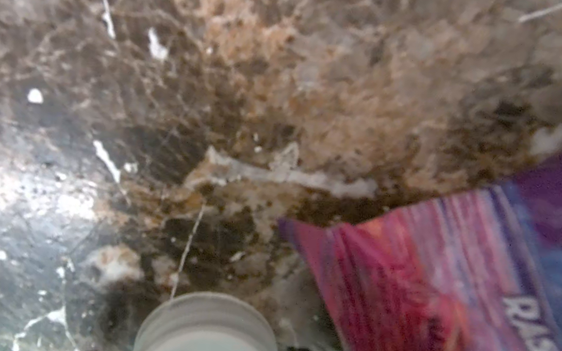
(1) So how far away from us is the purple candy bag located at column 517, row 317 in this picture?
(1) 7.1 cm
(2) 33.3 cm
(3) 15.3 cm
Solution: 1
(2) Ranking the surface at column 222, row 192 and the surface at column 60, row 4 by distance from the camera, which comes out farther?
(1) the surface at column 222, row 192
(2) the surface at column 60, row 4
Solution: 1
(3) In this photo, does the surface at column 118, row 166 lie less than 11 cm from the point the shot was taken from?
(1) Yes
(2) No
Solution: 1
